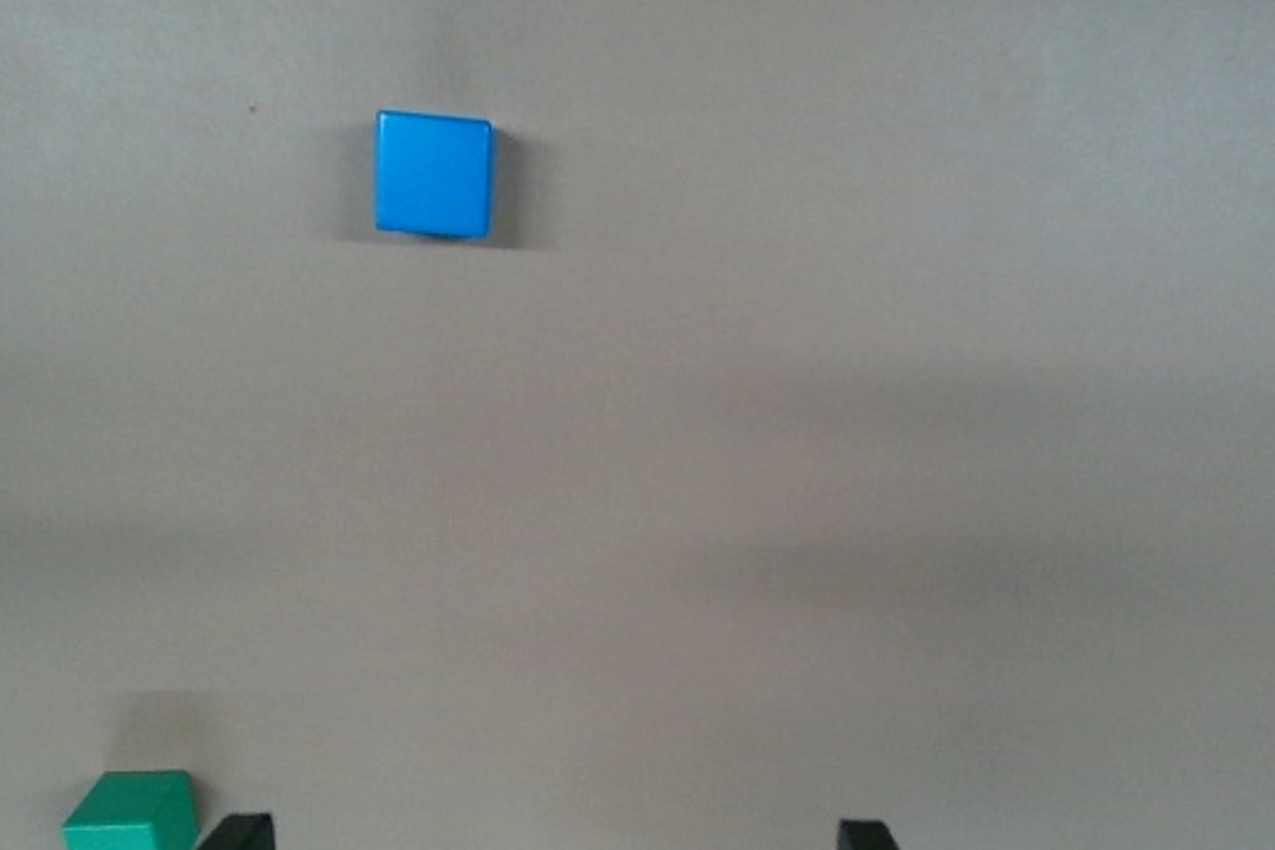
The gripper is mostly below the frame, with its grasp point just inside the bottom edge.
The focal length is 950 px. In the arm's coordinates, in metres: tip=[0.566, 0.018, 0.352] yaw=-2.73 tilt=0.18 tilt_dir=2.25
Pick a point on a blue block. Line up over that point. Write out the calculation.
Blue block: at (431, 160)
Spot straight below the gripper: (570, 421)
Error right in the picture ≈ -0.057 m
Error up in the picture ≈ 0.127 m
Picture right, in the arm's axes = (cos(yaw), sin(yaw)) = (cos(-2.73), sin(-2.73)) = (-0.916, -0.400)
Picture up, in the arm's axes = (-sin(yaw), cos(yaw)) = (0.400, -0.916)
Move = error right × picture right + error up × picture up = -0.057 × (-0.916, -0.400) + 0.127 × (0.400, -0.916) = (0.103, -0.094) m
Target = tip + move = (0.566, 0.018) + (0.103, -0.094) = (0.669, -0.076) m
Length of the move = √(0.103² + (-0.094)²) = 0.139 m
Lined up already (within 0.02 m)? 0.139 ≥ 0.02, so no
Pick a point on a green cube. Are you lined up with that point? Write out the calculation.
Green cube: at (128, 831)
Spot straight below the gripper: (570, 421)
Error right in the picture ≈ -0.242 m
Error up in the picture ≈ -0.211 m
Picture right, in the arm's axes = (cos(yaw), sin(yaw)) = (cos(-2.73), sin(-2.73)) = (-0.916, -0.400)
Picture up, in the arm's axes = (-sin(yaw), cos(yaw)) = (0.400, -0.916)
Move = error right × picture right + error up × picture up = -0.242 × (-0.916, -0.400) + (-0.211) × (0.400, -0.916) = (0.137, 0.290) m
Target = tip + move = (0.566, 0.018) + (0.137, 0.290) = (0.703, 0.308) m
Length of the move = √(0.137² + 0.290²) = 0.321 m
Lined up (within 0.02 m)? 0.321 ≥ 0.02, so no
